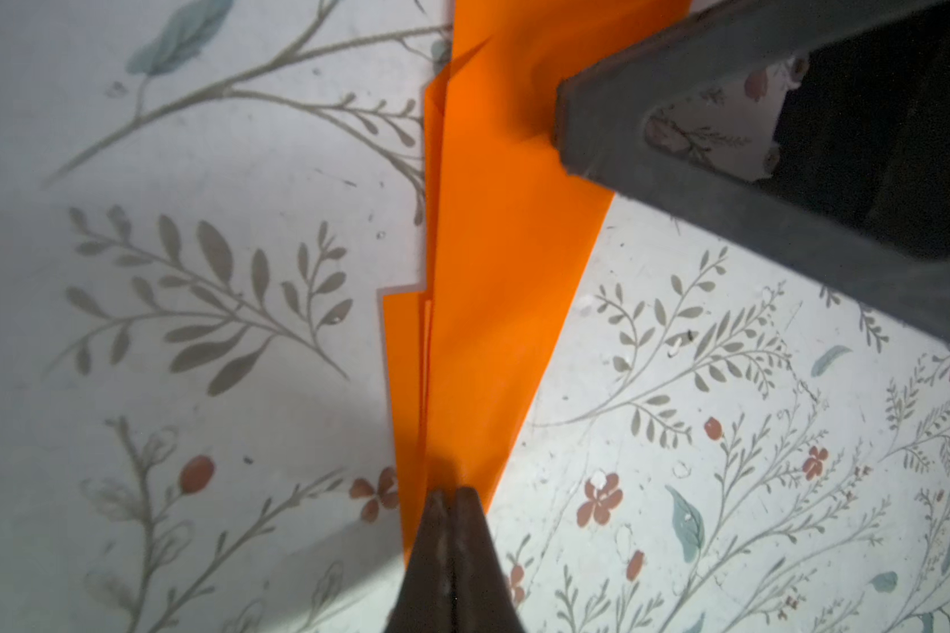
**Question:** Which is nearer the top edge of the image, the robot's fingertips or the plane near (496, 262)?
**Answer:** the plane near (496, 262)

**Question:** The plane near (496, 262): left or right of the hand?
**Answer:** right

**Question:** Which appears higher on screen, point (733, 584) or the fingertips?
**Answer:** the fingertips

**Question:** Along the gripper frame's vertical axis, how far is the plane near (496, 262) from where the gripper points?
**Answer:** 52 mm up

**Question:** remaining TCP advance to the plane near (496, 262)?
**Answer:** 25 mm

